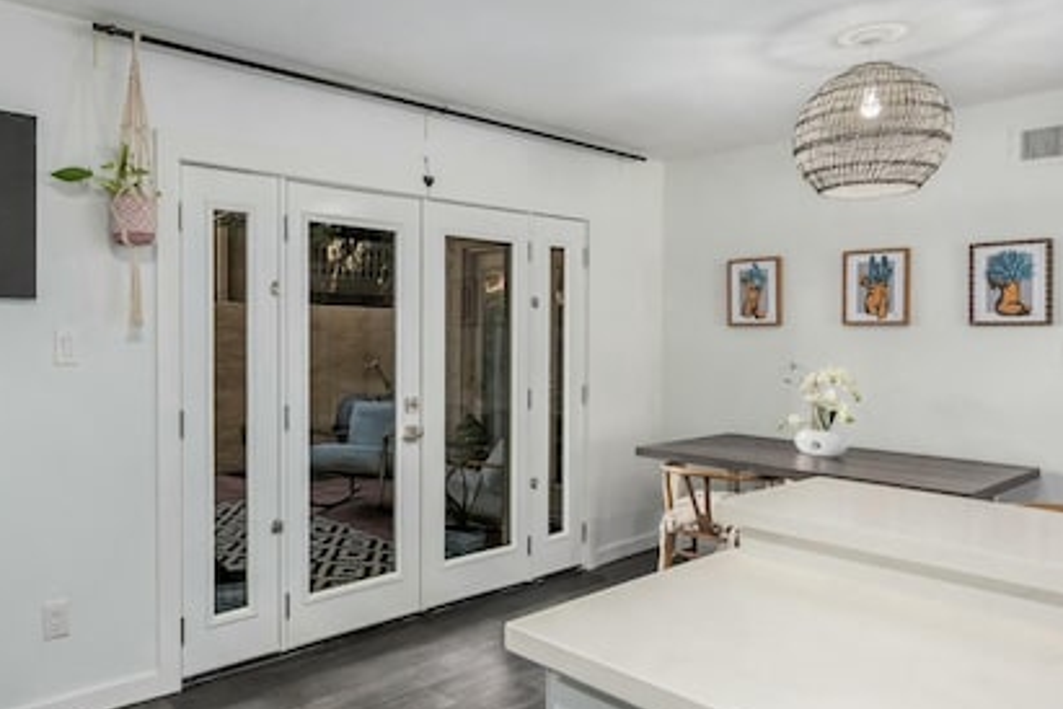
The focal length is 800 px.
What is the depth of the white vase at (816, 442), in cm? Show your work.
Endpoints: (792, 440), (846, 444)
Real size ≈ 24.5 cm
Size in pixels = √((846 − 792)² + (444 − 440)²) = 54 px
Depth = focal length × real size / size in pixels = 800 × 24.5 / 54 = 363.0 cm
